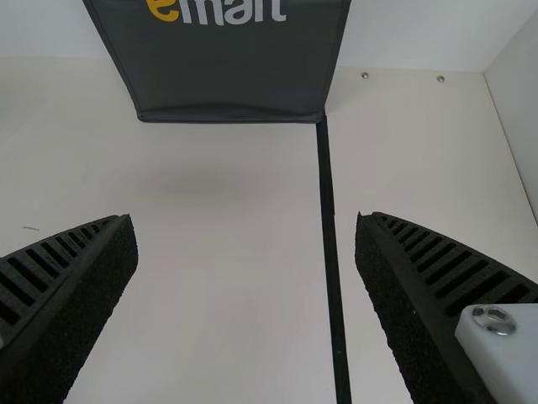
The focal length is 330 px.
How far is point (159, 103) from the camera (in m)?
0.497
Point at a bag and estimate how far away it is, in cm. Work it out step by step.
Location: (197, 61)
Endpoints: (113, 61), (335, 61)
Apparent size = 335 - 113 = 222 px
Physical size: about 29.0 cm
Depth = focal length * physical size / apparent size = 330 * 29.0 / 222 = 43.1 cm
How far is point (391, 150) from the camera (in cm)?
52.5
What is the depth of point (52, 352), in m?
0.069
